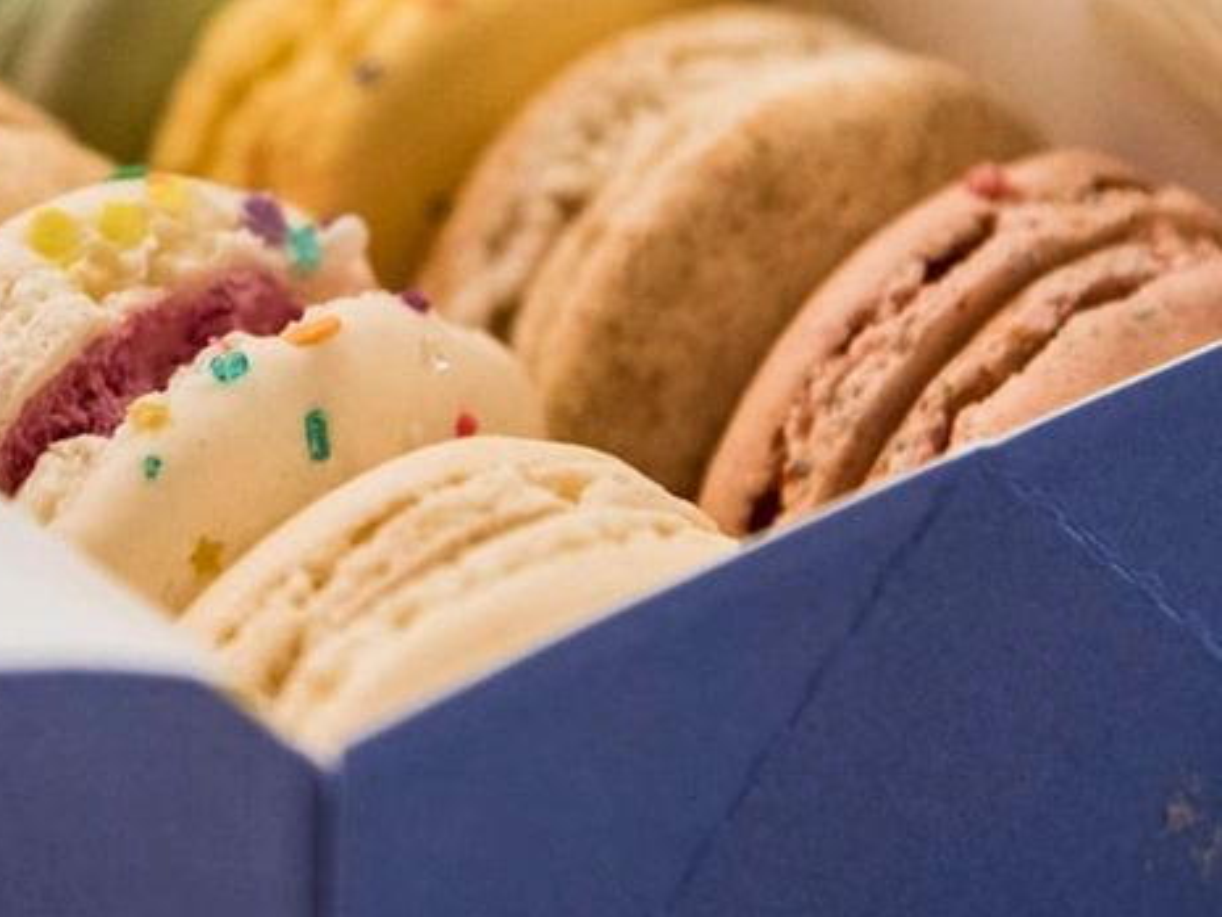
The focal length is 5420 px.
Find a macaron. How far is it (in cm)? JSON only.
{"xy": [695, 211], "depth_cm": 41.7}
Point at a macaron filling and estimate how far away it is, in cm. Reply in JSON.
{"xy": [135, 366], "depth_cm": 38.4}
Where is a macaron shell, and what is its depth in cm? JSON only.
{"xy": [427, 32], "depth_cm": 44.1}
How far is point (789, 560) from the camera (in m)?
0.339
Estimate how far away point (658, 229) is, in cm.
41.6
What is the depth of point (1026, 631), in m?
0.356
